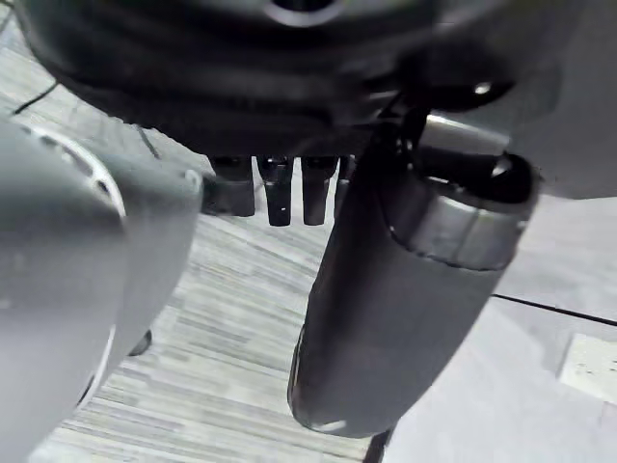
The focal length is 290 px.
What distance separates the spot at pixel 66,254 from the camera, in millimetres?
That's 127 millimetres.
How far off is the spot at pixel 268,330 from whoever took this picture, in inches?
26.7 inches from the camera.
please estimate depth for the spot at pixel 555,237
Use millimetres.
Depth: 581 millimetres.
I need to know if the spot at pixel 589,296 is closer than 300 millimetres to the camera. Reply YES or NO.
NO
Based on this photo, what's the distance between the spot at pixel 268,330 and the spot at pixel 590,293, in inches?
Somewhere around 24.1 inches.
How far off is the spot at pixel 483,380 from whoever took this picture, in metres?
The depth is 0.598 metres.
